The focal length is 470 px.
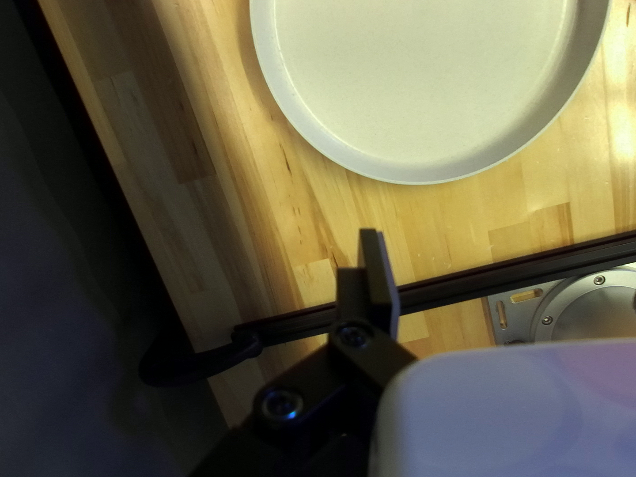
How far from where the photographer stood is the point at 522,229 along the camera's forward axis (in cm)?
40.3

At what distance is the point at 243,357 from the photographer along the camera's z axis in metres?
0.43

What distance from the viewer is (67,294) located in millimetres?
424

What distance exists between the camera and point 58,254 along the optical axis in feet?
1.41

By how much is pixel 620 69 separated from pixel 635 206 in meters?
0.11

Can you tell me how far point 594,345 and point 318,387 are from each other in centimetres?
5.2

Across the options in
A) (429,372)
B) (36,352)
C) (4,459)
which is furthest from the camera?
(36,352)

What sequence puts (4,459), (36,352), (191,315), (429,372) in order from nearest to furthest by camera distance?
1. (429,372)
2. (4,459)
3. (36,352)
4. (191,315)

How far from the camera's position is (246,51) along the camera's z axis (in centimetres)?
36.4

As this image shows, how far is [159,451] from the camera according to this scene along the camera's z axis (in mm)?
460

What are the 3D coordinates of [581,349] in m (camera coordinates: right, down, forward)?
(0.044, 0.019, 0.078)

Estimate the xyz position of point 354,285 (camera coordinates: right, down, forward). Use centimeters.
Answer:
(1.0, 1.3, 12.7)

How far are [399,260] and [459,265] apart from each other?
5.3cm

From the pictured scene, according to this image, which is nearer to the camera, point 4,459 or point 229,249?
point 4,459

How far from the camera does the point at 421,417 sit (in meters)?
0.07

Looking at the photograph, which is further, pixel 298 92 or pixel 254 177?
pixel 254 177

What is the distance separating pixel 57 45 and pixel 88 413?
0.30m

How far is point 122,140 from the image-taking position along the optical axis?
1.283 feet

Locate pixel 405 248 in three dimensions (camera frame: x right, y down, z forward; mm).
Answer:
(77, 9, 414)

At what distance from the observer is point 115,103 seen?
1.250ft

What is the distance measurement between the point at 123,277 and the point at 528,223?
38.9cm

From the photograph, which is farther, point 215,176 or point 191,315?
point 191,315

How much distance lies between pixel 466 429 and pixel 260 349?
38.3 cm
